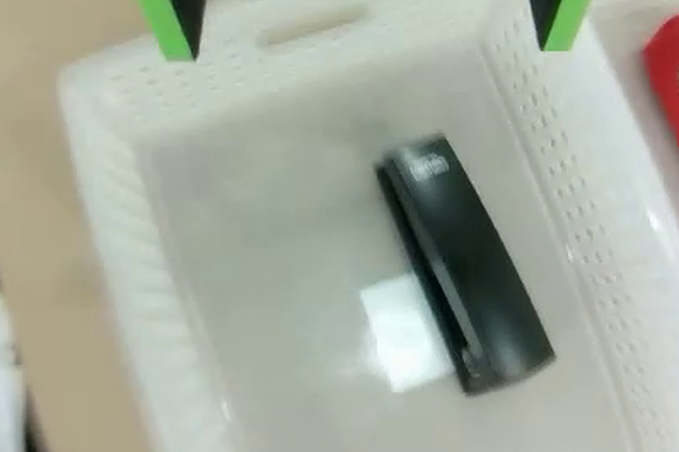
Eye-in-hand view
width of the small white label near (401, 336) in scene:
1.3 in
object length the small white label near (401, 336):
2.1 in
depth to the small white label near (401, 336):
11.4 in
